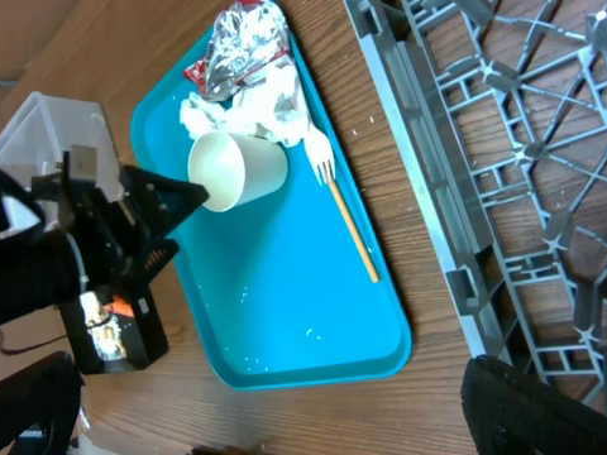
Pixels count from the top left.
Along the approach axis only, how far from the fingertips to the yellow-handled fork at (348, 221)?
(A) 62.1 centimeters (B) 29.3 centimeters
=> B
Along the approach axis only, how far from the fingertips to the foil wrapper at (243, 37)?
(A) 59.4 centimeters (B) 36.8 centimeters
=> B
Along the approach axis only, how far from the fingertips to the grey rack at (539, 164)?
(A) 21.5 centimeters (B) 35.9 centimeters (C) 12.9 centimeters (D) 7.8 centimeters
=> A
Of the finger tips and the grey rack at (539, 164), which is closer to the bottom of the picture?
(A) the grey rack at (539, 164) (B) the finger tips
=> B
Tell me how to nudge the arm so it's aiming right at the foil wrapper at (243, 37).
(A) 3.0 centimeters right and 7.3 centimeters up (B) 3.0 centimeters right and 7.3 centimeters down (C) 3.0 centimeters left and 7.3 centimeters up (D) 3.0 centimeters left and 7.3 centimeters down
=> C
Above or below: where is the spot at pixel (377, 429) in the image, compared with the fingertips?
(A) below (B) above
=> A
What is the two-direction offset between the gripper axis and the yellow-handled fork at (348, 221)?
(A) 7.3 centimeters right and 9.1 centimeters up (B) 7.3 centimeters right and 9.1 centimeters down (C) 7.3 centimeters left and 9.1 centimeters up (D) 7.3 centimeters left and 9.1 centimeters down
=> B
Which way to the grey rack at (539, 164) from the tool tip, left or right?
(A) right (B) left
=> A
